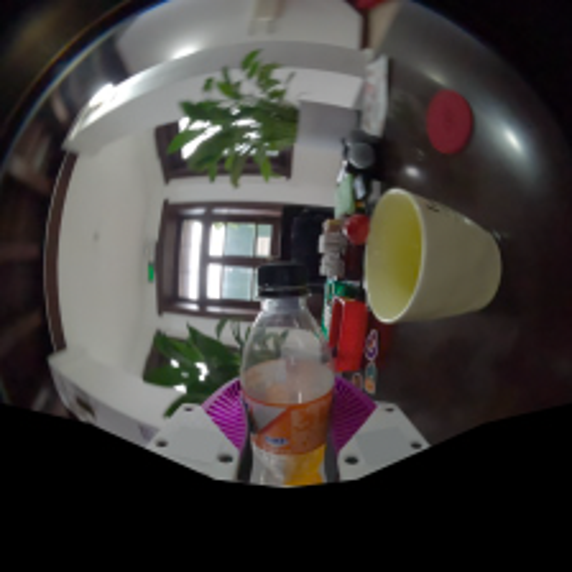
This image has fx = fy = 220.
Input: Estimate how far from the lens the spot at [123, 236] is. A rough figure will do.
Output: 2.7 m
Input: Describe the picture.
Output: A gripper with purple fingers holds a bottle with an orange label, with a pale yellow cup and a red disc on a dark table and plants and a window in the background, all seen sideways.
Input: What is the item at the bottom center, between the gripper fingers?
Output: A plastic bottle
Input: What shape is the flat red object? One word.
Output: Round
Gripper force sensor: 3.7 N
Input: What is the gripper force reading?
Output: The gripper force reads 3.7 N.
